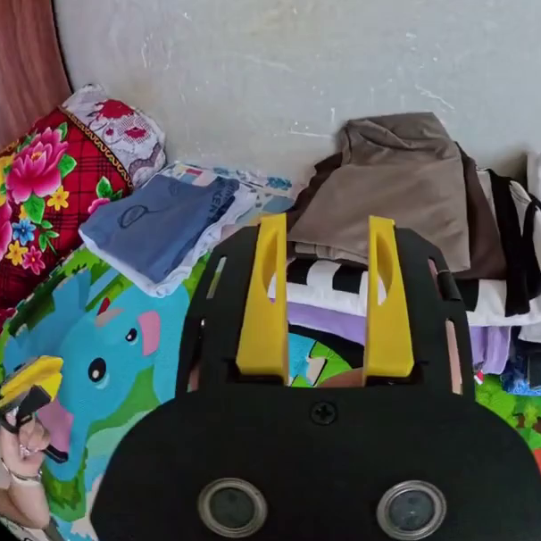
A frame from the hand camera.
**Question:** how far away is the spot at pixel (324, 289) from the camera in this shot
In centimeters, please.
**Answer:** Around 30.0 centimeters

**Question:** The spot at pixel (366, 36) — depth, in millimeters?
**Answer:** Around 261 millimeters

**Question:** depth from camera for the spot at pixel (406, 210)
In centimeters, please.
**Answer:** Around 27.9 centimeters

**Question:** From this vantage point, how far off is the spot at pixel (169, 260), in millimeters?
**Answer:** Around 470 millimeters

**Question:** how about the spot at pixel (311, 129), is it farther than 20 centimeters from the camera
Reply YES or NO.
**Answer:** YES

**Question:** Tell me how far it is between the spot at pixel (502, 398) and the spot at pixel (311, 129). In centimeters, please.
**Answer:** Around 57.8 centimeters

